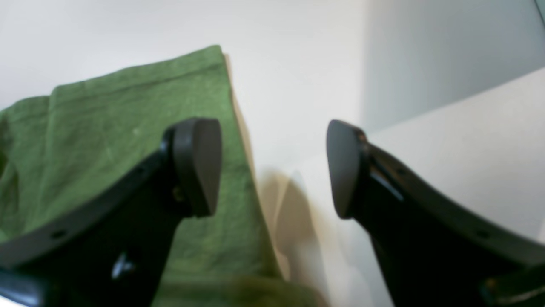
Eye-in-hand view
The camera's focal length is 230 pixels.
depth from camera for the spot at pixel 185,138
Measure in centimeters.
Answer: ~7.7 centimeters
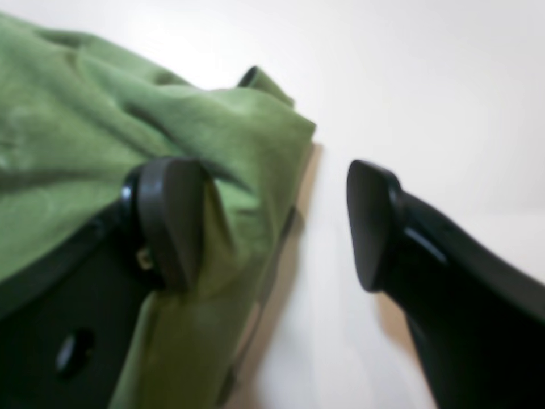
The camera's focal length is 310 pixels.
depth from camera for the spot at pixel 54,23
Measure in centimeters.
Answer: ~15.7 centimeters
